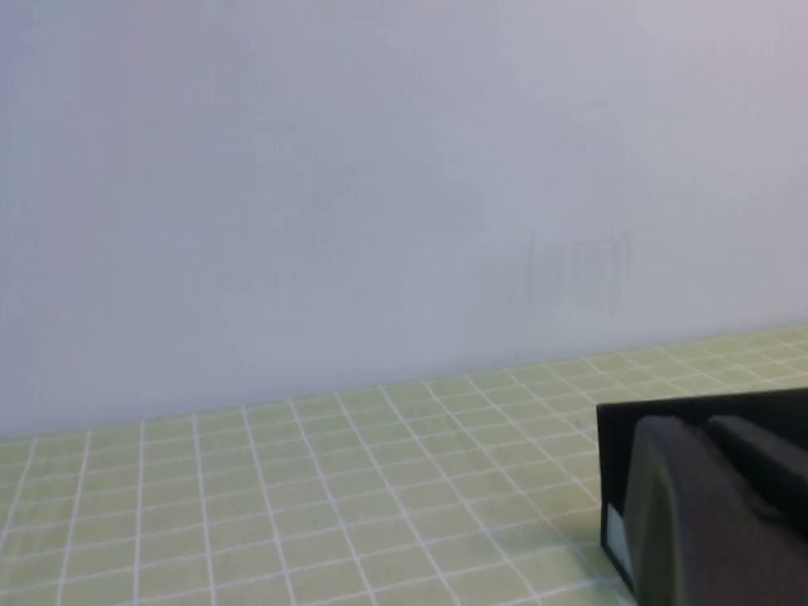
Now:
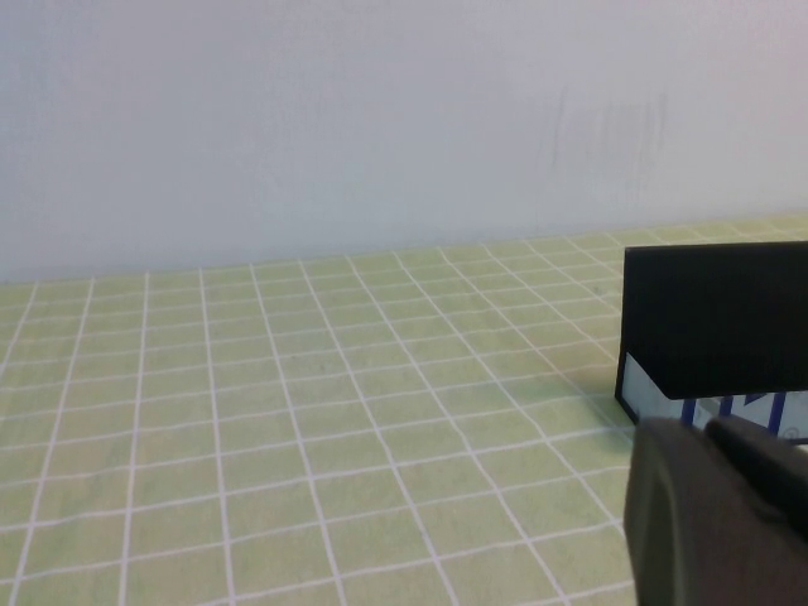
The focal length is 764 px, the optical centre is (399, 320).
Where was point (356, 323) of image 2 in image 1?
[347, 470]
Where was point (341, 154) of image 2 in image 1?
[328, 299]
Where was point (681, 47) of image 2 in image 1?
[641, 188]
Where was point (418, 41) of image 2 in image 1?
[397, 194]
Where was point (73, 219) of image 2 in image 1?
[72, 373]
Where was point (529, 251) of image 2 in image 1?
[511, 382]
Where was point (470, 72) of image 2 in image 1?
[446, 220]
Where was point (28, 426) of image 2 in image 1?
[30, 601]
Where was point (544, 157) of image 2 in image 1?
[520, 291]
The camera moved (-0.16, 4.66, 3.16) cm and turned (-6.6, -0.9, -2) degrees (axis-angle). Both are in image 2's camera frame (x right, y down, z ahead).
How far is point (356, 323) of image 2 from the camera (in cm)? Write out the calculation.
Same point in image 1: (347, 470)
Lens distortion: small
With the camera's turn undone = (347, 470) rotated by (6.6, 0.9, 2) degrees = (356, 378)
Disparity in y = 378 - 323 = 55 px
Pixels from centre = 378 - 320 = 58 px
Depth = (focal length * move down - pixels from centre * move ahead) / disparity = (764 * 4.66 - 58 * 3.16) / 55 = (3560.24 - 183.28) / 55 = 3376.96 / 55 = 61.4 cm
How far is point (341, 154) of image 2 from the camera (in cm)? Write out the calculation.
Same point in image 1: (328, 299)
Lens distortion: small
With the camera's turn undone = (328, 299) rotated by (6.6, 0.9, 2) degrees = (342, 208)
Disparity in y = 208 - 154 = 54 px
Pixels from centre = 208 - 320 = -112 px
Depth = (focal length * move down - pixels from centre * move ahead) / disparity = (764 * 4.66 - (-112) * 3.16) / 54 = (3560.24 - (-353.92)) / 54 = 3914.16 / 54 = 72.5 cm
